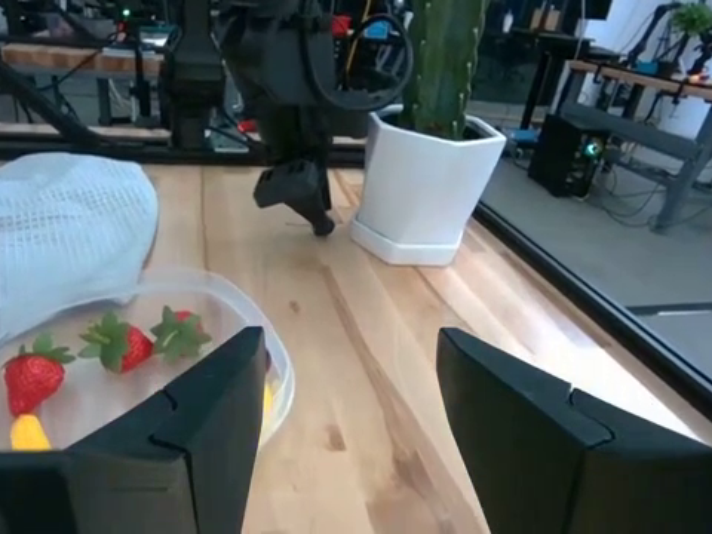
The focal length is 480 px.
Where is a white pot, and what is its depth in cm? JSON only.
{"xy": [427, 171], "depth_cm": 43.1}
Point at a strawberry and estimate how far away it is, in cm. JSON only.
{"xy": [34, 371], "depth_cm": 27.8}
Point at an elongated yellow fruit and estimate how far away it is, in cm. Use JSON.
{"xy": [28, 438], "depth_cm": 24.4}
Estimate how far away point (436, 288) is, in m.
0.451
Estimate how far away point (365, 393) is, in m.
0.330
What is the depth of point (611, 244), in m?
2.570
